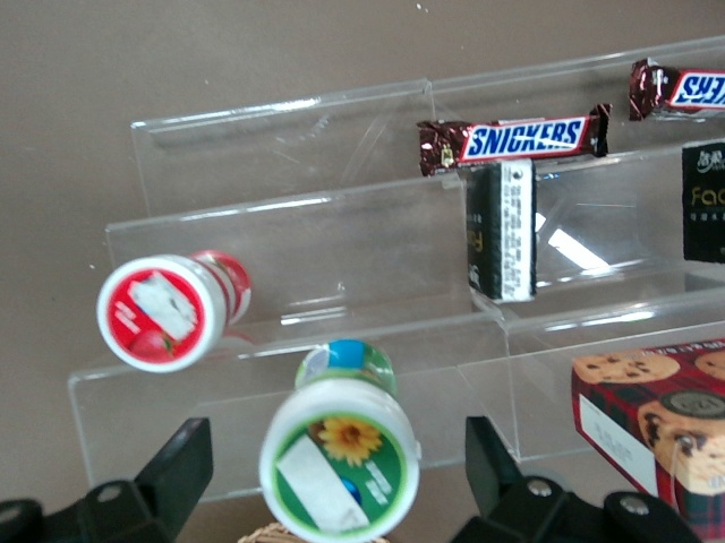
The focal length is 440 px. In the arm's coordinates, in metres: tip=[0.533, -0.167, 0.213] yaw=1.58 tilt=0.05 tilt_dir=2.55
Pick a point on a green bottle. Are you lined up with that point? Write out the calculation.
Green bottle: pixel (340, 454)
Spot straight below the gripper: (340, 421)
Error right in the picture ≈ 0.000 m
Error up in the picture ≈ -0.007 m
Picture right, in the arm's axes = (cos(yaw), sin(yaw)) = (cos(1.58), sin(1.58)) = (-0.009, 1.000)
Picture up, in the arm's axes = (-sin(yaw), cos(yaw)) = (-1.000, -0.009)
Move = error right × picture right + error up × picture up = 0.000 × (-0.009, 1.000) + (-0.007) × (-1.000, -0.009) = (0.007, 0.000) m
Goal = tip + move = (0.533, -0.167) + (0.007, 0.000) = (0.540, -0.167) m
Distance to move = √(0.007² + 0.000²) = 0.007 m
Lined up (within 0.02 m)? 0.007 < 0.02, so yes
